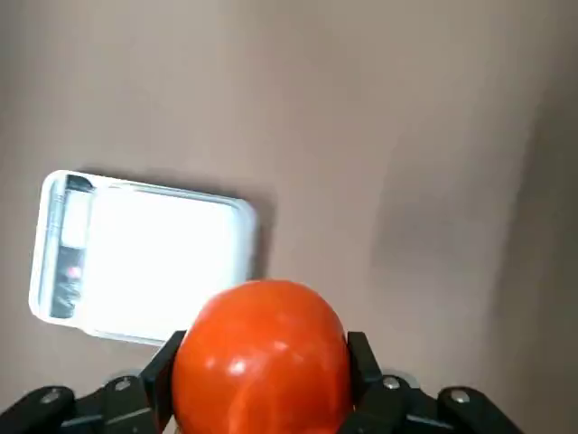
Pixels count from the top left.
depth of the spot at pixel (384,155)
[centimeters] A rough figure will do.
It's 34 cm away.
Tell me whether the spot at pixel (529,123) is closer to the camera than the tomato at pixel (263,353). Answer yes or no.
No
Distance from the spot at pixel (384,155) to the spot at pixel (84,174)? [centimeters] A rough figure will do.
Best guess: 29 cm.
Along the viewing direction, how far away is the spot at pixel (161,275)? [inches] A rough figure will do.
About 13 in.
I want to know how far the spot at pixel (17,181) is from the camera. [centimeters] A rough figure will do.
34 cm or so.
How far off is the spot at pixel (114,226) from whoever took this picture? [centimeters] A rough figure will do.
It's roughly 31 cm from the lens.
